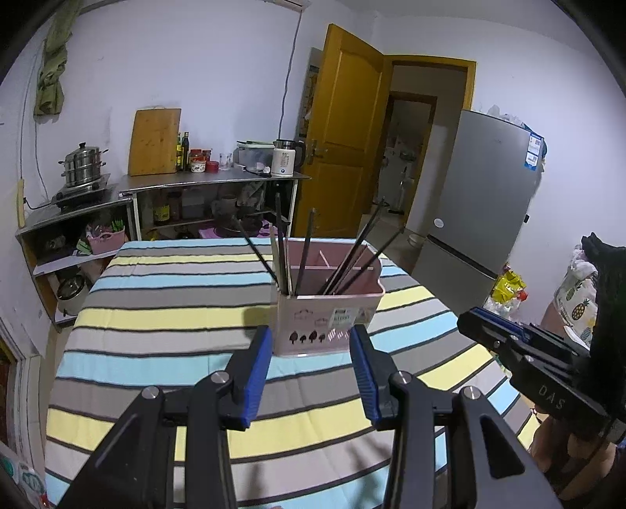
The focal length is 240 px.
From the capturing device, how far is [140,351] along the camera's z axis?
270 millimetres

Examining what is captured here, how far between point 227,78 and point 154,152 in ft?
2.348

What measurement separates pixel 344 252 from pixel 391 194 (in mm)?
4030

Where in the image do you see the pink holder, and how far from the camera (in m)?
(328, 313), 0.307 m

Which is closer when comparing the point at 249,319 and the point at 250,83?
the point at 249,319

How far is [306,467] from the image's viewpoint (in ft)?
0.638

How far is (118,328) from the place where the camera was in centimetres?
28.6

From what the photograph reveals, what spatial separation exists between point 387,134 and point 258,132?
8.061ft

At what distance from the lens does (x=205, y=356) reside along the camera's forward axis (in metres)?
0.298

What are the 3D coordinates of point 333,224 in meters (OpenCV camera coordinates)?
(0.210, -0.396, 2.114)

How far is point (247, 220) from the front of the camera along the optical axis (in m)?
1.508

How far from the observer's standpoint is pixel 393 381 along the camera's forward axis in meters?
0.074

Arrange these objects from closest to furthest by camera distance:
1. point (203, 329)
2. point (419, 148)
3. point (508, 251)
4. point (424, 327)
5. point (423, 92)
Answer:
point (203, 329), point (424, 327), point (508, 251), point (423, 92), point (419, 148)

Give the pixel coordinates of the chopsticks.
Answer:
[305,254]

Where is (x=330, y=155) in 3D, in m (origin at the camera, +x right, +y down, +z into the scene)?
(0.159, -0.865, 1.692)

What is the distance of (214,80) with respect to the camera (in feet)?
3.807

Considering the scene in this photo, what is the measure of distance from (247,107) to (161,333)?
5.584 ft

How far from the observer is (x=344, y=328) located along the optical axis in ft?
1.095

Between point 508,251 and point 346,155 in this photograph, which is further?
point 346,155
